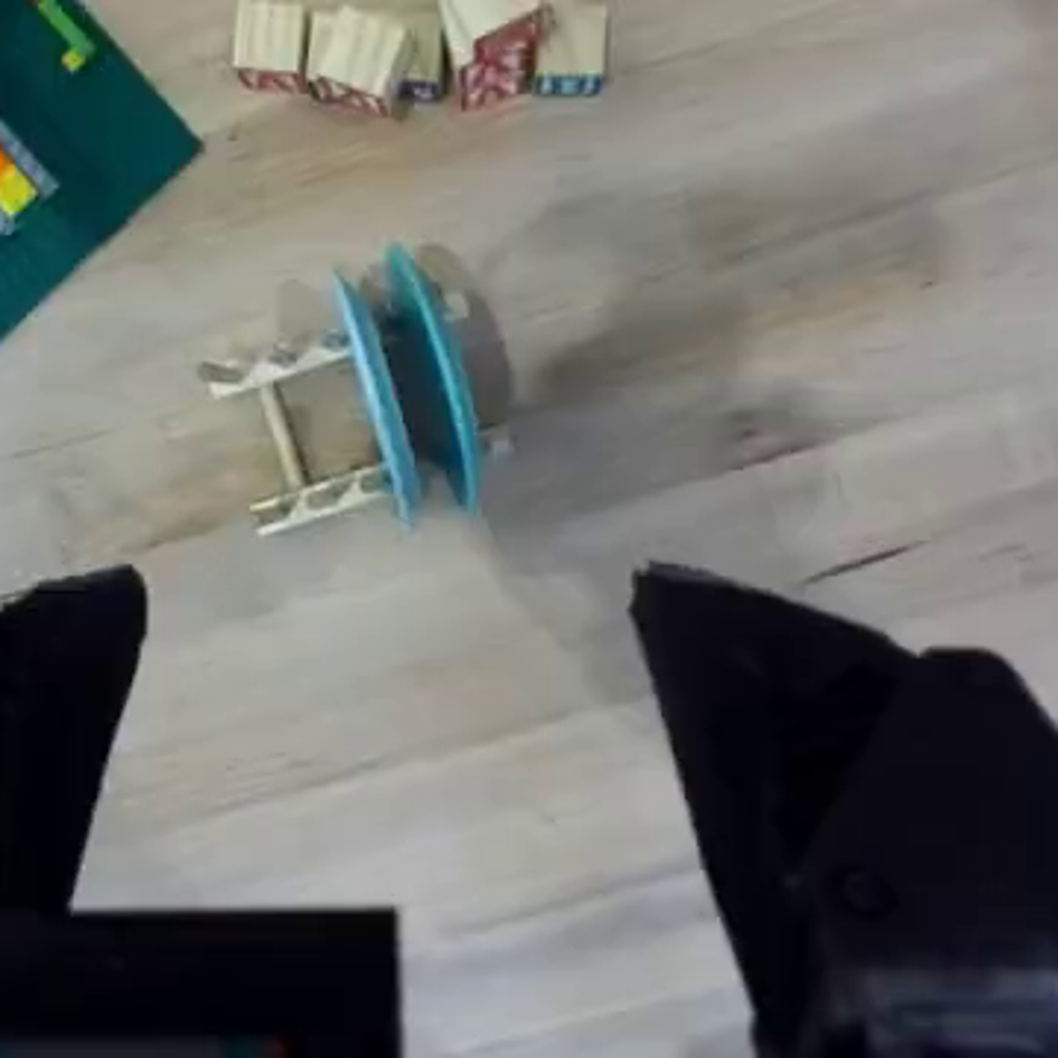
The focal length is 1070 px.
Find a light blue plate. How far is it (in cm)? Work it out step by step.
Position in the image: (362, 333)
Edge pixels: (345, 281), (414, 512)
Span in pixels = sqrt((414 - 345)^2 + (512 - 281)^2) = 241 px
Physical span: about 9.4 cm
Distance = focal length * physical span / span in pixels = 1070 * 9.4 / 241 = 41.7 cm
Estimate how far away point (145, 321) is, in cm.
51.9
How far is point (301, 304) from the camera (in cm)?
51.1
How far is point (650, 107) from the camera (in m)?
0.49
